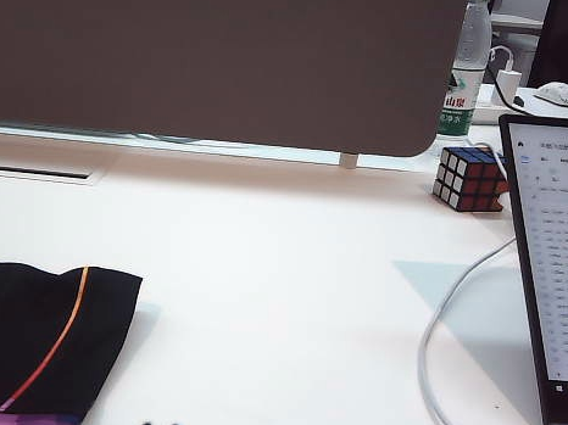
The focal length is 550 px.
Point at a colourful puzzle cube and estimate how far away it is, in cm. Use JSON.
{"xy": [471, 182], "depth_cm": 62.2}
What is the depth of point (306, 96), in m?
0.696
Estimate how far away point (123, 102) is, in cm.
72.9
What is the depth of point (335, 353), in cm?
38.6
